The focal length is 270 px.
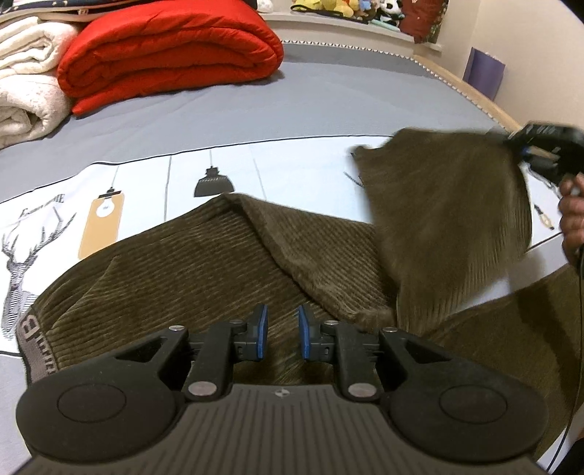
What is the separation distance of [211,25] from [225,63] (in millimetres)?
124

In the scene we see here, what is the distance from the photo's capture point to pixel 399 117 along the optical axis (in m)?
0.582

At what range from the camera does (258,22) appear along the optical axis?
515mm

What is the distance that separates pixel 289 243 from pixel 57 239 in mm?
342

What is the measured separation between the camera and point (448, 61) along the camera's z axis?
3.527 feet

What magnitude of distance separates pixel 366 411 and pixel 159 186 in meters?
0.404

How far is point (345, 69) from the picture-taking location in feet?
2.598

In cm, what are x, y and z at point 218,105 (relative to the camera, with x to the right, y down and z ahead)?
(-14.8, -31.5, 54.6)

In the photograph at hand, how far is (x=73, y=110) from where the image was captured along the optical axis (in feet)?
1.668

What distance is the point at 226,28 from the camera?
1.557ft

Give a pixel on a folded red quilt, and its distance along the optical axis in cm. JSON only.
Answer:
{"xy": [171, 54], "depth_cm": 49.8}

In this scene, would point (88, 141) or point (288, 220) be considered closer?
point (288, 220)

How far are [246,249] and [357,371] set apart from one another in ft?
0.753

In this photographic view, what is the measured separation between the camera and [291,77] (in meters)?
0.686

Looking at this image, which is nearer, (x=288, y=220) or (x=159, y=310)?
(x=159, y=310)

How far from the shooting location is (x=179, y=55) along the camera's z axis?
19.99 inches

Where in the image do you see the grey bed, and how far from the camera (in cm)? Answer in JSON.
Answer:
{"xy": [328, 95], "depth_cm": 61.5}

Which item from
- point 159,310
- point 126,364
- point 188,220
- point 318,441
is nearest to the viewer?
point 318,441

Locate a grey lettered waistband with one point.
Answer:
(37,350)

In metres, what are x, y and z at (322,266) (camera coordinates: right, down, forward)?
(0.039, 0.022, 0.279)
